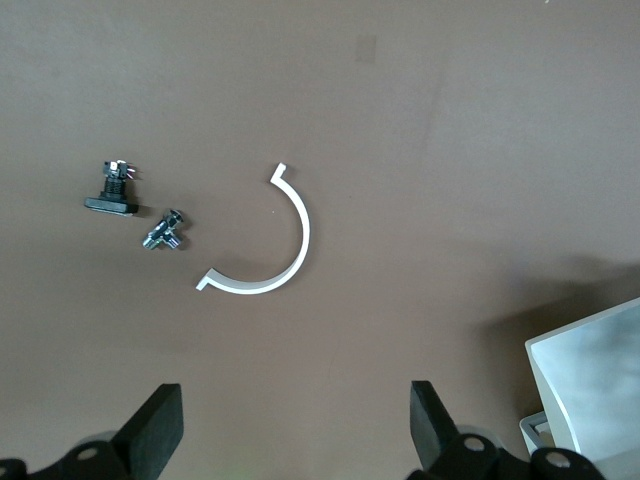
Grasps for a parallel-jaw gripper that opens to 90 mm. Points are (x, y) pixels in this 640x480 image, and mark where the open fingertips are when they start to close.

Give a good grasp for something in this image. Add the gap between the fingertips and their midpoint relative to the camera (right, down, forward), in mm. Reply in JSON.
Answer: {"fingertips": [[117, 218], [124, 154]], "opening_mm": 81, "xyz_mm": [-251, -71, 477]}

